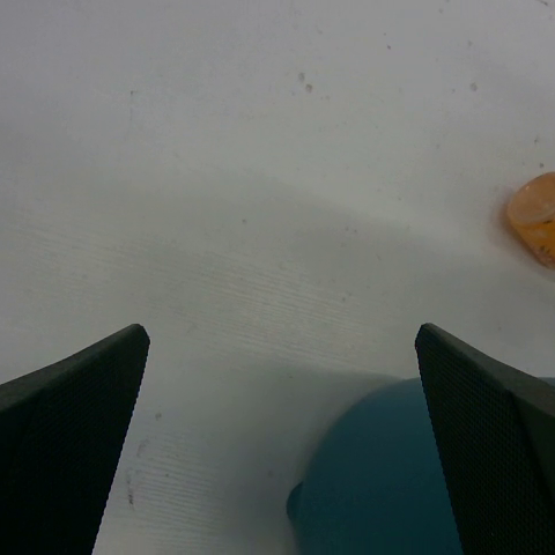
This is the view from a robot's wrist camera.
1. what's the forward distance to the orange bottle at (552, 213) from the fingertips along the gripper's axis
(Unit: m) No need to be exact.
0.21 metres
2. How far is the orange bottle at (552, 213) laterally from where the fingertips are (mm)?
224 millimetres right
